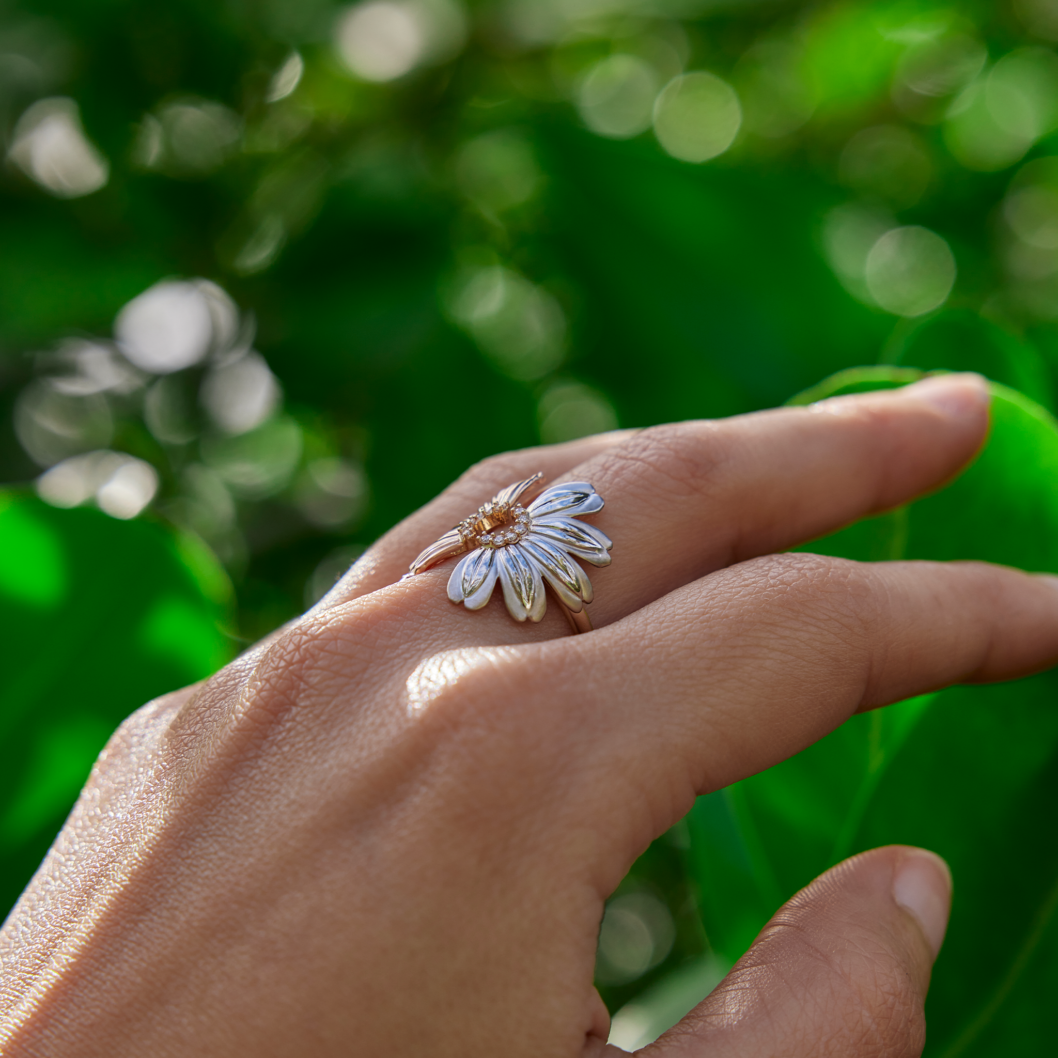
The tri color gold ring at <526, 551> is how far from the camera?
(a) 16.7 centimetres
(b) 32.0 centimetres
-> (a)
